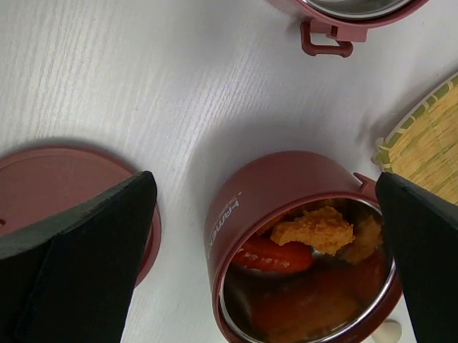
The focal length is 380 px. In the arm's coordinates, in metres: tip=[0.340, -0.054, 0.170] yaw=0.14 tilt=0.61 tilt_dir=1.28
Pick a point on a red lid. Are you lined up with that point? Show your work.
Red lid: pixel (32, 185)
Going straight down, the gripper lands at: (212, 93)
Gap right in the picture: about -0.134 m
Gap up in the picture: about -0.061 m
Picture right, in the arm's axes = (cos(yaw), sin(yaw)) = (cos(0.14), sin(0.14)) = (0.990, 0.140)
Picture up, in the arm's axes = (-sin(yaw), cos(yaw)) = (-0.140, 0.990)
Move = gap right * picture right + gap up * picture up = -0.134 * (0.990, 0.140) + (-0.061) * (-0.140, 0.990) = (-0.124, -0.079) m
Target = tip + move = (0.340, -0.054) + (-0.124, -0.079) = (0.216, -0.133) m
Distance to move = sqrt((-0.124)^2 + (-0.079)^2) = 0.147 m
Lined up (within 0.02 m)? 0.147 >= 0.02, so no
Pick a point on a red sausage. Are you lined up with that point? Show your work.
Red sausage: pixel (259, 254)
Going straight down, the gripper lands at: (212, 93)
Gap right in the picture: about 0.030 m
Gap up in the picture: about -0.131 m
Picture right, in the arm's axes = (cos(yaw), sin(yaw)) = (cos(0.14), sin(0.14)) = (0.990, 0.140)
Picture up, in the arm's axes = (-sin(yaw), cos(yaw)) = (-0.140, 0.990)
Move = gap right * picture right + gap up * picture up = 0.030 * (0.990, 0.140) + (-0.131) * (-0.140, 0.990) = (0.048, -0.125) m
Target = tip + move = (0.340, -0.054) + (0.048, -0.125) = (0.388, -0.179) m
Distance to move = sqrt(0.048^2 + (-0.125)^2) = 0.134 m
Lined up (within 0.02 m)? 0.134 >= 0.02, so no
